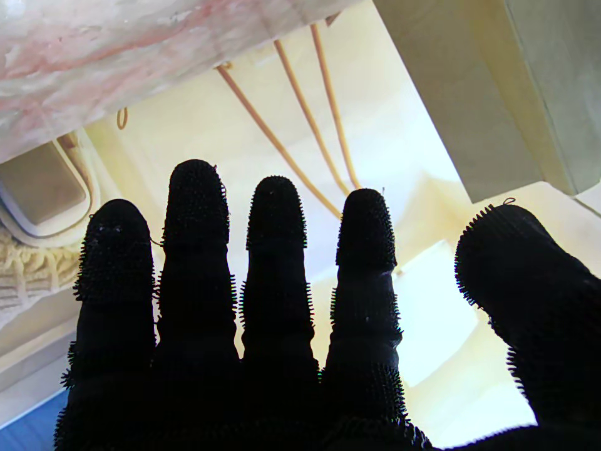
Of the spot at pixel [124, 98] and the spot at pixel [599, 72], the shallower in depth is the spot at pixel [599, 72].
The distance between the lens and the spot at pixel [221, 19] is 35.5cm.
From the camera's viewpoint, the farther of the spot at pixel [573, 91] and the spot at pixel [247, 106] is the spot at pixel [247, 106].
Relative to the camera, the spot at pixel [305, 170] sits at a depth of 59.7cm.
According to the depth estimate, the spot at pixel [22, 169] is 45.3cm from the camera.
